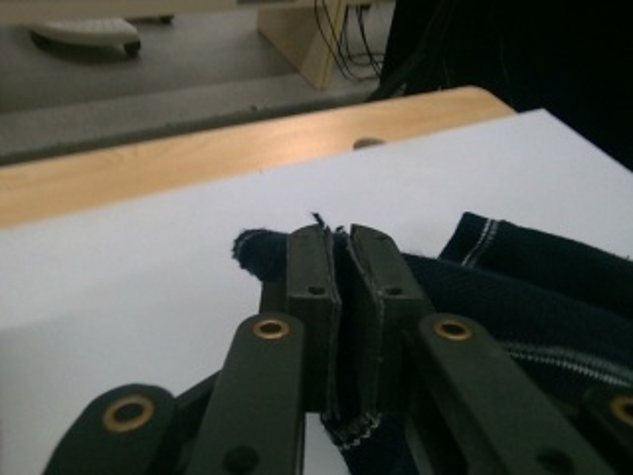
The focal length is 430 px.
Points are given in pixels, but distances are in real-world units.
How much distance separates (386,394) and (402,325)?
1.4cm

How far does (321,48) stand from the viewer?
64.47 inches

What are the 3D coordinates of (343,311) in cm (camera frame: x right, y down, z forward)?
(0.6, 1.7, 9.7)

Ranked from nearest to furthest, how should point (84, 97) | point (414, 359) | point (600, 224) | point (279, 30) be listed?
point (414, 359) → point (600, 224) → point (84, 97) → point (279, 30)

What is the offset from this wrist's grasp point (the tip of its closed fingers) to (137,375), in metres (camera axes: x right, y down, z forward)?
(-0.109, 0.074, 0.133)

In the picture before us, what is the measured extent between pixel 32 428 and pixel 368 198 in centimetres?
29.4

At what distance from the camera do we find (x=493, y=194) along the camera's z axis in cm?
42.4

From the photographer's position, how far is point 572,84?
0.999 metres

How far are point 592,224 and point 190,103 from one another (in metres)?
1.388

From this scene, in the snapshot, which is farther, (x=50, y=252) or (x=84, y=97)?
(x=84, y=97)

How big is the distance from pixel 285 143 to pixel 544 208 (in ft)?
0.868

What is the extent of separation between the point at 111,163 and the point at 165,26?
1.795 m

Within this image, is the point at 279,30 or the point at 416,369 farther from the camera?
the point at 279,30

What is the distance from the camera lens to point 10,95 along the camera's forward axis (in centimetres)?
136.8

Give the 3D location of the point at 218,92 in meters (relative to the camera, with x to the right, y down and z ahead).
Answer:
(-0.371, -0.548, 1.596)

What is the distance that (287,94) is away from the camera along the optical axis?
65.91 inches

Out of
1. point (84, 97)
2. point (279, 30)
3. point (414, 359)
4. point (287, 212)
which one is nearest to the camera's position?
point (414, 359)

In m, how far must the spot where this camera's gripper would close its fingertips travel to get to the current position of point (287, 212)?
0.248

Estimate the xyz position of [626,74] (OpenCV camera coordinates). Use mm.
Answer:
(631, -334, 906)

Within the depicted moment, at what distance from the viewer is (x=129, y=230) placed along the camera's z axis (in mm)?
317

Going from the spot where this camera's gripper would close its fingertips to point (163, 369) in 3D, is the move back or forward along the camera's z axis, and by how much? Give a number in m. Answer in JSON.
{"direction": "forward", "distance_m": 0.138}

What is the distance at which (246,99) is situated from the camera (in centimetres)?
159.6

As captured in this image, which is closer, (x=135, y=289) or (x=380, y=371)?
(x=380, y=371)

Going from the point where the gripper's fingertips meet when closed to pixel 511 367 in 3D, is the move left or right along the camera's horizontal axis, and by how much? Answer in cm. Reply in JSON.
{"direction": "right", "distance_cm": 2.5}

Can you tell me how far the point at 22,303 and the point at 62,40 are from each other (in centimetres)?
168.1

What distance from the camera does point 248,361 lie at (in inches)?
2.51

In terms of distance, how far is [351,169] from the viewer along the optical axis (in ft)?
1.357
